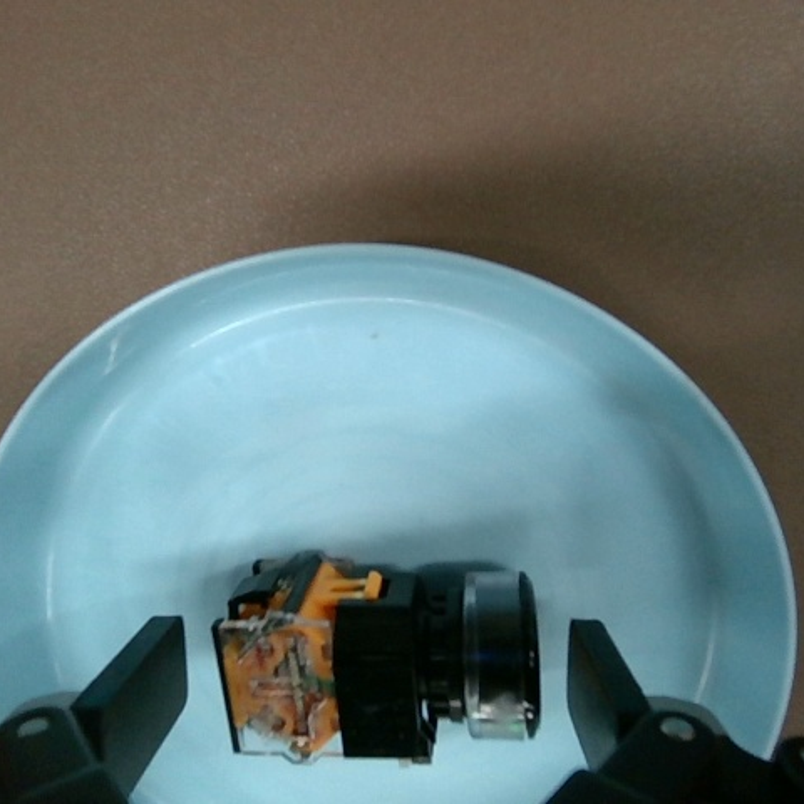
How do I reposition the tool tip sideways and up or down so it's aimed at the light blue plate near column 381, row 386, in cm? Round it. Digits only. Positive means right and down.
Answer:
[+0, -7]
Is the orange switch near column 360, row 672 within a radius of 2cm around the gripper fingertips?
Answer:
no
